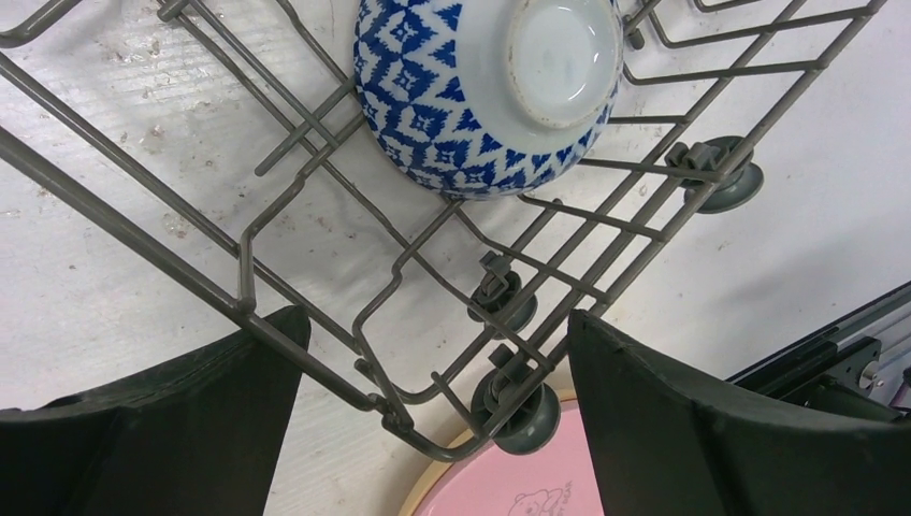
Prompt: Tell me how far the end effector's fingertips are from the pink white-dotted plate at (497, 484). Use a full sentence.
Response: Measured at the fingertips, my distance to the pink white-dotted plate is 17.5 cm.

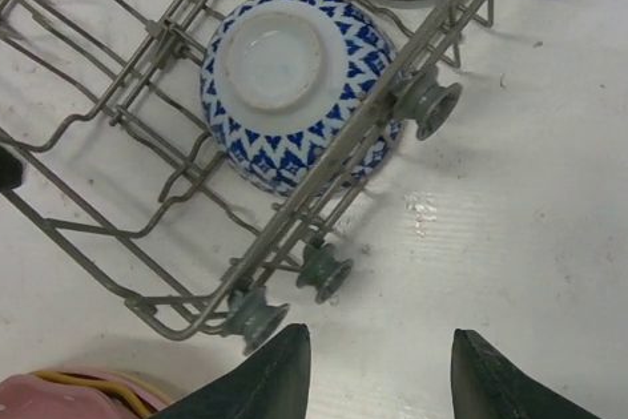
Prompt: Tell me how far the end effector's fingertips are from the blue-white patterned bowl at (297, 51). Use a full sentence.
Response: Measured at the fingertips, my distance to the blue-white patterned bowl is 17.1 cm.

